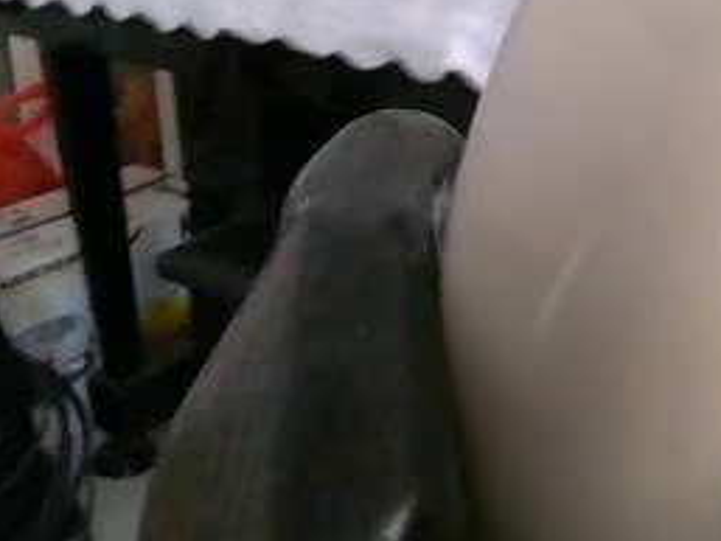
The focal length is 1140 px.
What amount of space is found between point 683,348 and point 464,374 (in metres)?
0.013

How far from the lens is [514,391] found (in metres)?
0.062

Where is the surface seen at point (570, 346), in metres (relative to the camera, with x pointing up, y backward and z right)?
(-0.004, -0.059, 0.011)

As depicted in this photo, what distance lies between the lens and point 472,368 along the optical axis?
0.064 m

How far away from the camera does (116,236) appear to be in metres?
1.348

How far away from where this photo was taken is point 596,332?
0.191 feet

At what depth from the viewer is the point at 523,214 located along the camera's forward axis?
0.196 feet

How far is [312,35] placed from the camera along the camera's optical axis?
0.928m

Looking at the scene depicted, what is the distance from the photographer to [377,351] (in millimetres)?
57

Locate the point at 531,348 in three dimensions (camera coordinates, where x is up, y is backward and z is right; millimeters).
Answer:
(-4, -61, 9)

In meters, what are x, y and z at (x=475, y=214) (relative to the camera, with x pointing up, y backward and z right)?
(0.003, -0.062, 0.006)

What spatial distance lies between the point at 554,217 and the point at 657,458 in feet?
0.045

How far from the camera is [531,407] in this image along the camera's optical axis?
6.1 centimetres

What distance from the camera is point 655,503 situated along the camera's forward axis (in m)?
0.061
